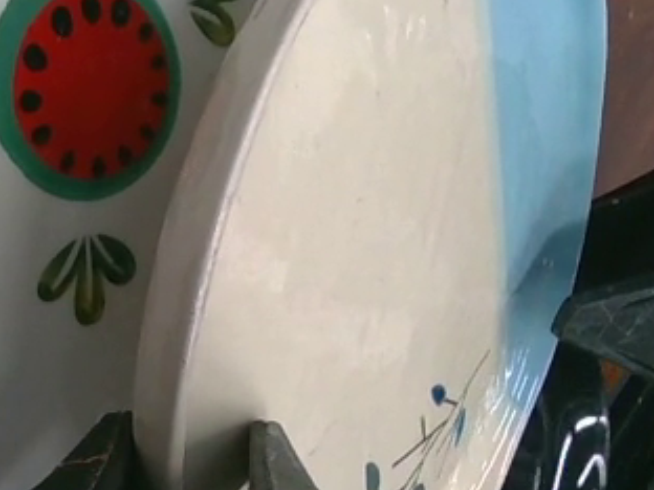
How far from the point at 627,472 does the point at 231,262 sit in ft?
1.33

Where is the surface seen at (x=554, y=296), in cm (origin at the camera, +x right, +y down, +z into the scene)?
(7.1, 1.7, 26.6)

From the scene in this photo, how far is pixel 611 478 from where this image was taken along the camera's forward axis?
1.542 feet

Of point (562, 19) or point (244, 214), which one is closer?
point (244, 214)

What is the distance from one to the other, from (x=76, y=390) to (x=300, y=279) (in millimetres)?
52

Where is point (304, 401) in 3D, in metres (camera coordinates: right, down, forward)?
(-0.005, 0.034, 0.177)

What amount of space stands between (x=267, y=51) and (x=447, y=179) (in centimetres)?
9.0

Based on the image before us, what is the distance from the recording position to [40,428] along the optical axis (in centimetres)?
15.8

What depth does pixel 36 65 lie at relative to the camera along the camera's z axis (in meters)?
0.14

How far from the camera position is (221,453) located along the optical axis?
148mm

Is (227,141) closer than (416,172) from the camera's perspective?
Yes

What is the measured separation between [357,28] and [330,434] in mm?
89

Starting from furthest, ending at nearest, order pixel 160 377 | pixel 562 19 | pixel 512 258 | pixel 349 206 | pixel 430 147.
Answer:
pixel 512 258 > pixel 562 19 > pixel 430 147 > pixel 349 206 > pixel 160 377

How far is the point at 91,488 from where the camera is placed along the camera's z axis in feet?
0.33

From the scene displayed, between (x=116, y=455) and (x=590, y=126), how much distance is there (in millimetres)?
178

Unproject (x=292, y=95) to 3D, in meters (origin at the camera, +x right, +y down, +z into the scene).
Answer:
(-0.007, -0.027, 0.152)

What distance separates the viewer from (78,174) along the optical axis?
0.495ft

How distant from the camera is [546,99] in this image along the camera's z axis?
231 millimetres

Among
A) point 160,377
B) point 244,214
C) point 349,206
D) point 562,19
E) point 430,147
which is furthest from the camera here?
point 562,19

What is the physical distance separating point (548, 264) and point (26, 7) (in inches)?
6.99

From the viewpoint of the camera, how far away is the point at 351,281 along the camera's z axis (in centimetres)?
18.5

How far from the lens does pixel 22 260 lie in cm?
14.5

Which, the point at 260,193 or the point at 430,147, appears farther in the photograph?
the point at 430,147
